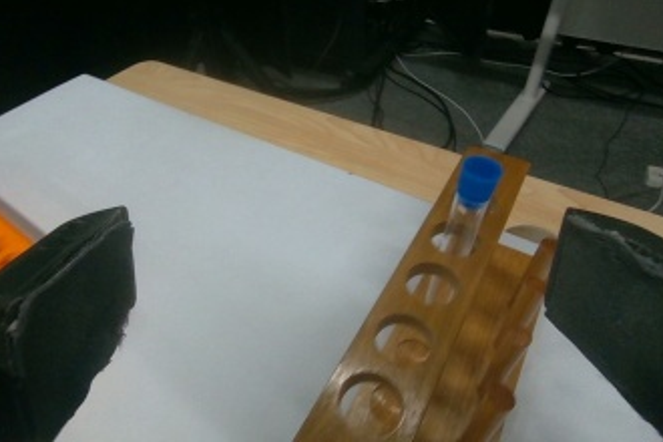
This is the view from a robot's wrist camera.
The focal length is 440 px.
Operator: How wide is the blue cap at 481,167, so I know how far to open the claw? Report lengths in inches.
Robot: 0.5 in
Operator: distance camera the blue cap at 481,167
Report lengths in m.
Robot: 0.182 m
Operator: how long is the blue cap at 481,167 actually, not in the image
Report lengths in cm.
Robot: 2.0 cm
